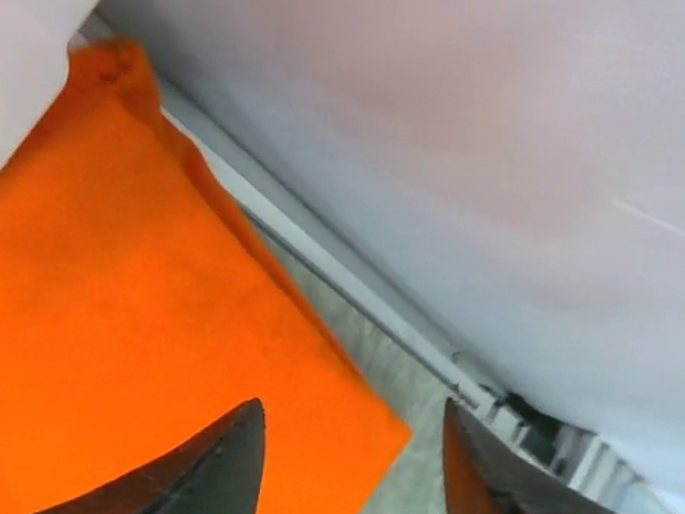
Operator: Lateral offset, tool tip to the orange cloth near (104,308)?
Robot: Looks like 8.5 centimeters to the left.
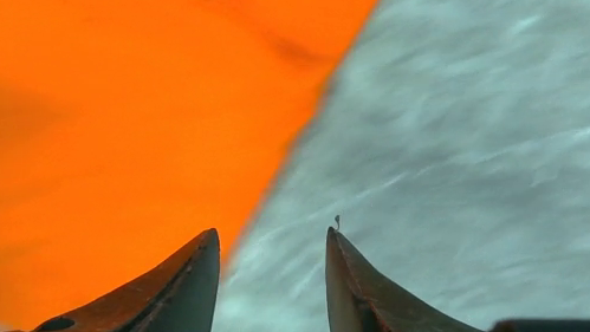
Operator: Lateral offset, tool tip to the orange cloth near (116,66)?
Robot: Looks like 7.4 centimeters to the left.
